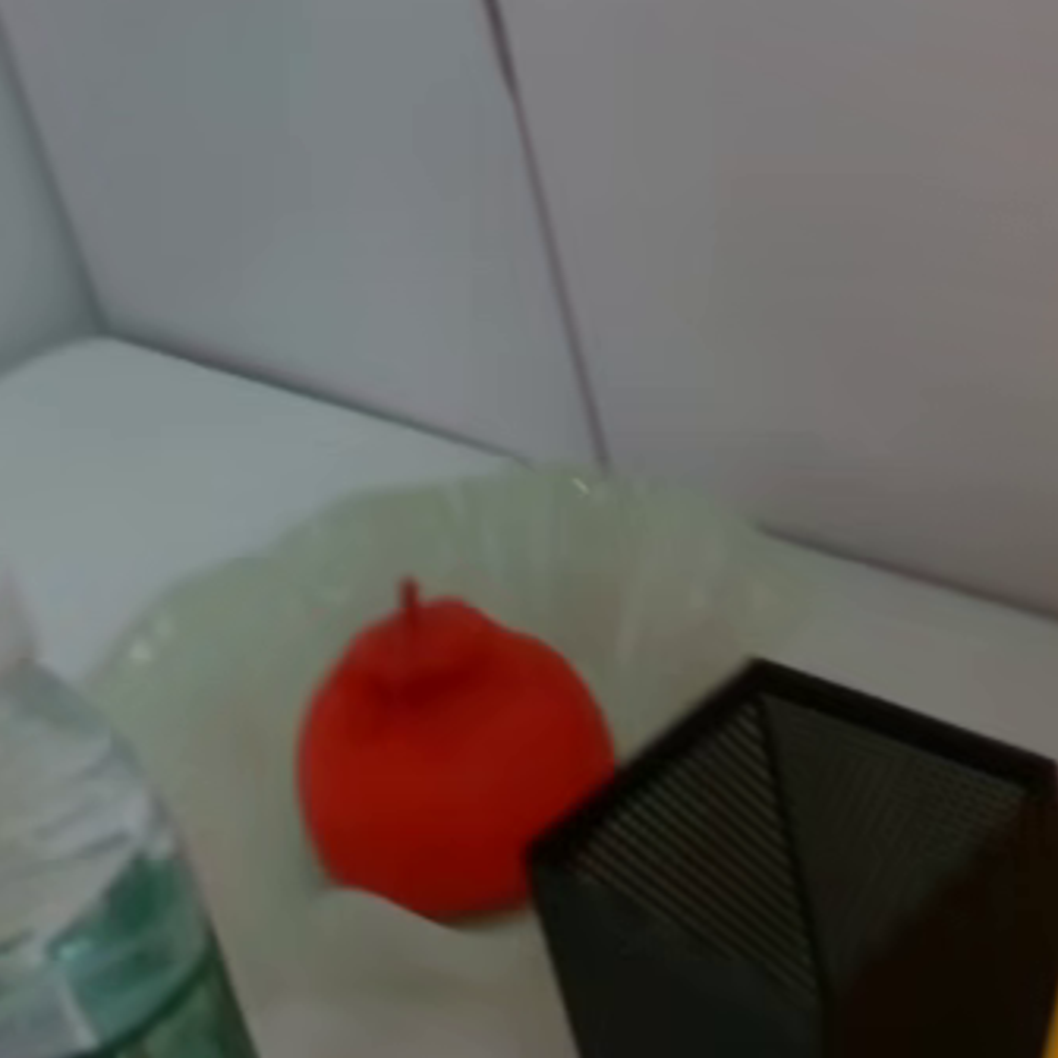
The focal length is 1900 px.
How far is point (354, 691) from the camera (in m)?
0.52
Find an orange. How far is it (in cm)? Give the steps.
Location: (448, 754)
Edge pixels: (358, 889), (527, 635)
Apparent size = √((527 − 358)² + (889 − 635)²) = 305 px
True size ≈ 8.1 cm
Depth = focal length × true size / apparent size = 1900 × 8.1 / 305 = 50.5 cm
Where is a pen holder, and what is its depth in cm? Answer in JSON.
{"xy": [817, 873], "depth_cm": 40.7}
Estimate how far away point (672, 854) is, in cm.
38.6
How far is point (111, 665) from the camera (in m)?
0.58
